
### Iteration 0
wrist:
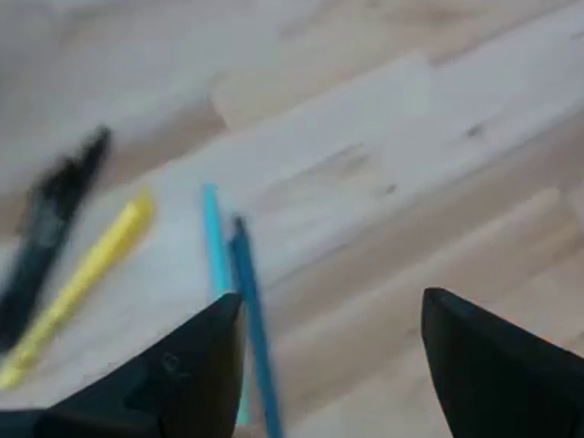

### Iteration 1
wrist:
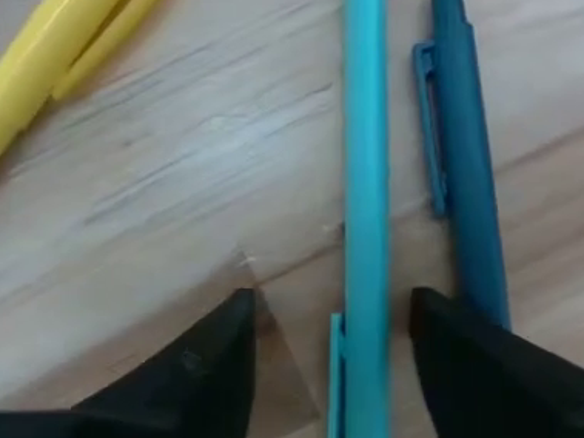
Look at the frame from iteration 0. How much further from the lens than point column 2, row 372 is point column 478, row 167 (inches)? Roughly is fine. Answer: 2
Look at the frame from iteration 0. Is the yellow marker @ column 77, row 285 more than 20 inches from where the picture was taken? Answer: no
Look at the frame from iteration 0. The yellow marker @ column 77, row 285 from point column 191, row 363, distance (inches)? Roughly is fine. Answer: 10
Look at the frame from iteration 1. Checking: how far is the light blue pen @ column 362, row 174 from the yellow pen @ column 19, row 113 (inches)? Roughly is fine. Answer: 3
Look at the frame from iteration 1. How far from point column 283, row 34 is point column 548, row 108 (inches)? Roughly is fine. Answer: 2
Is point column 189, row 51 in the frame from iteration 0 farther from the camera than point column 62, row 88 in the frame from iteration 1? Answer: yes
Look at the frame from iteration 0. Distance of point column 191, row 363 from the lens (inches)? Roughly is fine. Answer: 3
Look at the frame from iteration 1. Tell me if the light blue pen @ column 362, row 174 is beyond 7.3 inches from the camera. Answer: no
